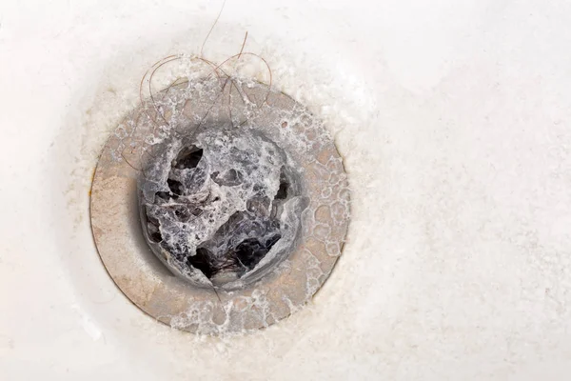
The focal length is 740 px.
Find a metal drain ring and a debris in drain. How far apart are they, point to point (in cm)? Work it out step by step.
Metal drain ring: pixel (153, 272), depth ≈ 19.0 cm
Debris in drain: pixel (222, 207), depth ≈ 22.0 cm
Difference in the image plane ≈ 2.2 cm
Depth difference = 22.0 − 19.0 = 3.0 cm
Total distance = √(difference in the image plane² + depth difference²) = √(2.2² + 3.0²) = 3.7 cm
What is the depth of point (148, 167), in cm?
19.4
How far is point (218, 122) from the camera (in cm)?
19.3
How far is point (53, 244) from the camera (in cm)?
18.3
